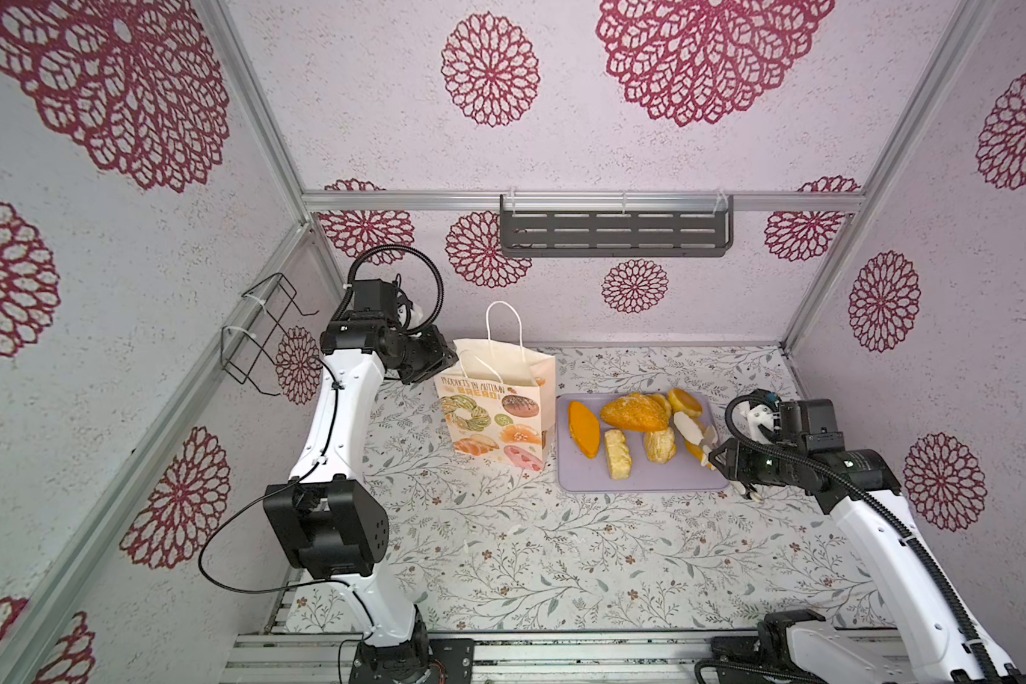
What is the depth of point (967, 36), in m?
0.722
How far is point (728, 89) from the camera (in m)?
0.806
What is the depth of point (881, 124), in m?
0.852
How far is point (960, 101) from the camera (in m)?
0.757
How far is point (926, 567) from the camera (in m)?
0.440
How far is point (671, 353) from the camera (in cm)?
122.7
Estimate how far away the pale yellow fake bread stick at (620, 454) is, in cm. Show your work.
True size: about 11.2 cm
Edge pixels: (616, 428), (623, 479)
Apparent size = sqrt((623 - 616)^2 + (479 - 428)^2) = 51 px
Focal length: about 450 px
Depth = focal length * true size / apparent size = 450 * 11.2 / 51 = 98.8 cm
